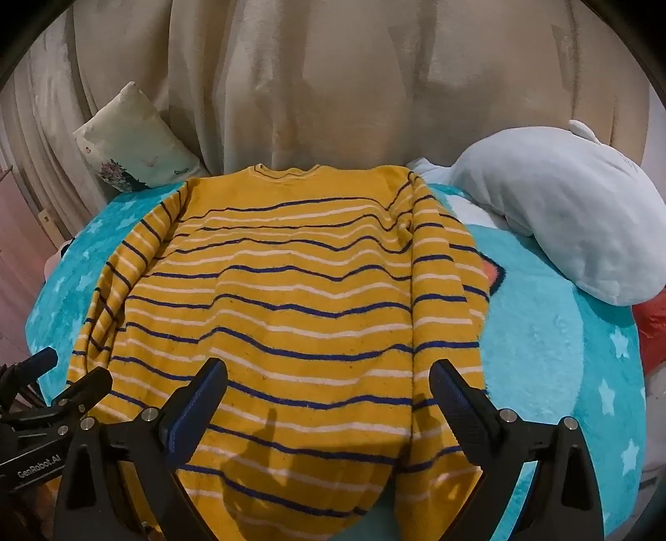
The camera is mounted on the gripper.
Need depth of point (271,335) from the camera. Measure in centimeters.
It's roughly 23.5 cm from the lens.
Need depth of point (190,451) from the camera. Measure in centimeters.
It's roughly 6.6 cm from the lens.
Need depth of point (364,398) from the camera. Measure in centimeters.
It's roughly 18.7 cm from the lens.
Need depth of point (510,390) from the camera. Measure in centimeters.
It's roughly 16.0 cm from the lens.
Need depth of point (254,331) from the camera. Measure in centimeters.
It's roughly 23.6 cm from the lens.
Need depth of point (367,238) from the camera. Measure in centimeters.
It's roughly 30.3 cm from the lens.
